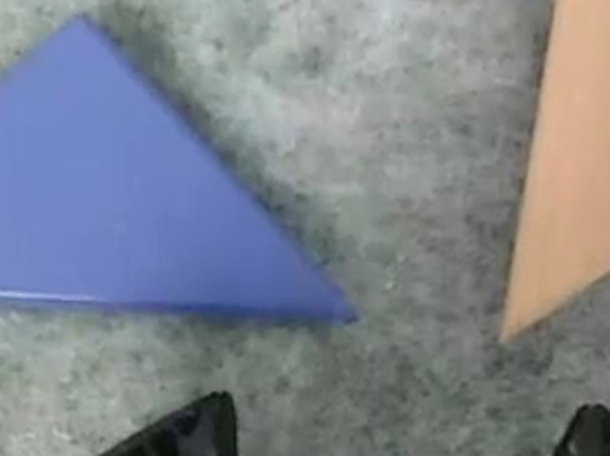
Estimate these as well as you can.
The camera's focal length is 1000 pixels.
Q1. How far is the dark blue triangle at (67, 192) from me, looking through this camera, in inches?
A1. 4.6

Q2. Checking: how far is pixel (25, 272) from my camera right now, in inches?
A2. 4.6

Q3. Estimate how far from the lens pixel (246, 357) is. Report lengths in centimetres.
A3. 12.3

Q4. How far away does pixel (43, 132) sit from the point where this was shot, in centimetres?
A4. 11.6

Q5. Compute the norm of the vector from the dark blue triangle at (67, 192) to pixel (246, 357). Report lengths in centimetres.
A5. 2.9

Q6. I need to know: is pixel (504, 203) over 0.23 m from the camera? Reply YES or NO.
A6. NO.

